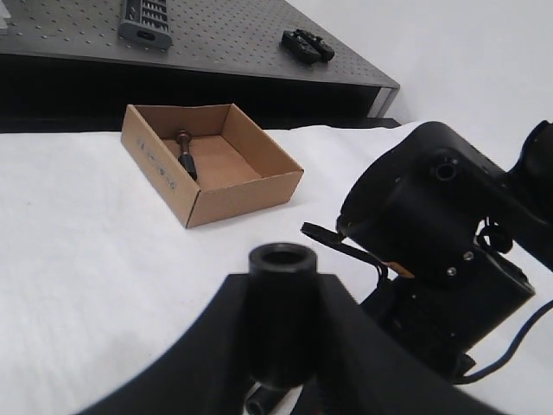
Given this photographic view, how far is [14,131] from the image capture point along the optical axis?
0.44 metres

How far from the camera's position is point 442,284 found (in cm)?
22.1

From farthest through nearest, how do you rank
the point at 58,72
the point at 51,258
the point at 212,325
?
1. the point at 58,72
2. the point at 51,258
3. the point at 212,325

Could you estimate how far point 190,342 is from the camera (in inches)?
3.18

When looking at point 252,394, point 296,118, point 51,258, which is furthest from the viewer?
point 296,118

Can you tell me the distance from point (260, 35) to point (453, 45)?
37.4 cm

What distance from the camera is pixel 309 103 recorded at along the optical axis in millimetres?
779

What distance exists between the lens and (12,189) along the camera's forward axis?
375 millimetres

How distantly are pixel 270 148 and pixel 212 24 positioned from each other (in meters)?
0.35

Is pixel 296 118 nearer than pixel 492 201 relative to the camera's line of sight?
No

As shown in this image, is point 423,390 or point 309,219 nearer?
point 423,390

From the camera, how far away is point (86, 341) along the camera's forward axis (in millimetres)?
297

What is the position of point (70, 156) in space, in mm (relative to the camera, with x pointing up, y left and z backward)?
(33, 210, -436)

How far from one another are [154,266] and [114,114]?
0.26 meters

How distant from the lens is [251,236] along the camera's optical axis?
44.5cm

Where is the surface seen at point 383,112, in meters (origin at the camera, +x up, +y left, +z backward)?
(0.172, -0.239, -0.962)

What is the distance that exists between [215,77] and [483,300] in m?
0.49

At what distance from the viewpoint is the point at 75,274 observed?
0.33m

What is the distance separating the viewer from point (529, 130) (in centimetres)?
75.4

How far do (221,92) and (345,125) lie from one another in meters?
0.27

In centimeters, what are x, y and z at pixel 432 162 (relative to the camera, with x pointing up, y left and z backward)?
(1.3, -7.6, -21.0)

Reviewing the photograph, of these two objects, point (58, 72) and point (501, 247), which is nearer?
point (501, 247)

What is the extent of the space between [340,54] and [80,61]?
0.59 m
